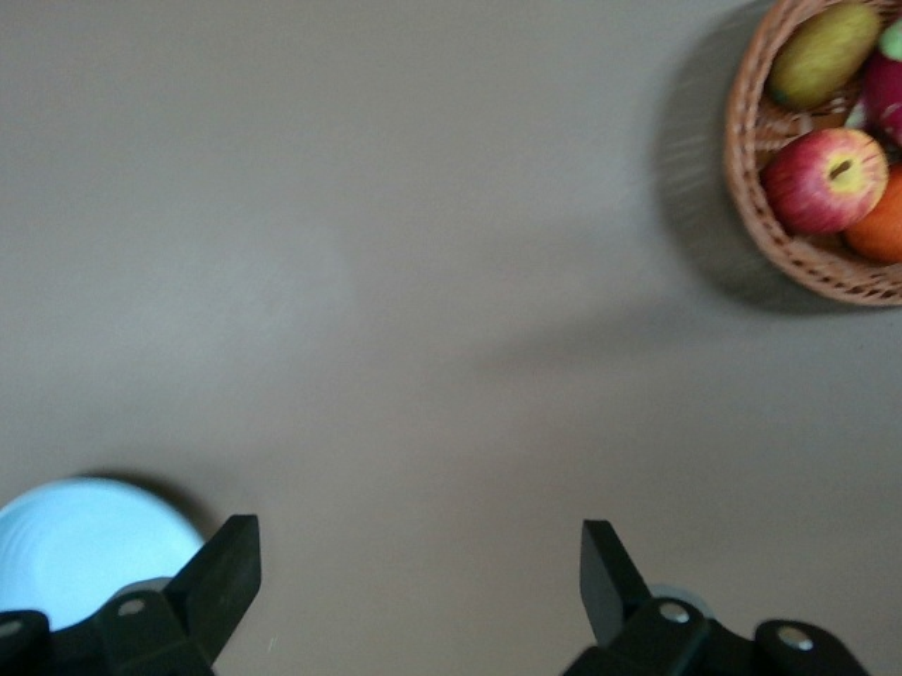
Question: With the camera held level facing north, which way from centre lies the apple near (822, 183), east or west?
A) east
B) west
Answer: A

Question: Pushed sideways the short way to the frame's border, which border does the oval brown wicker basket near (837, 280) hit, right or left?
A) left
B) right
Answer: B

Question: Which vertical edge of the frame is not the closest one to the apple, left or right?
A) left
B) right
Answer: A

